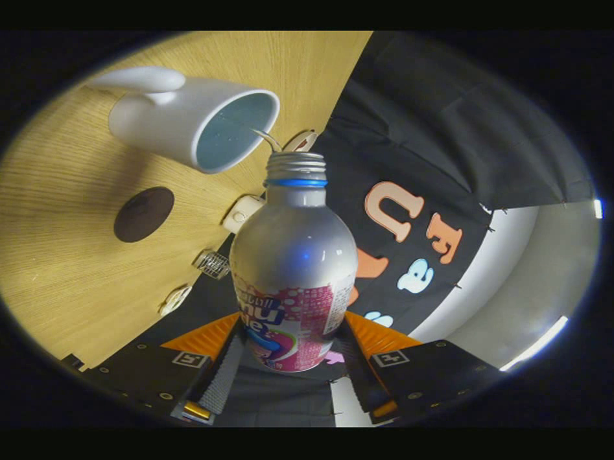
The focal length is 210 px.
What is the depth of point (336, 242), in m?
0.09
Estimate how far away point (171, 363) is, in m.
0.06
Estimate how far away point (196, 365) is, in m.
0.06
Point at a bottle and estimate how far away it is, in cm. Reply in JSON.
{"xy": [293, 269], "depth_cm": 8.7}
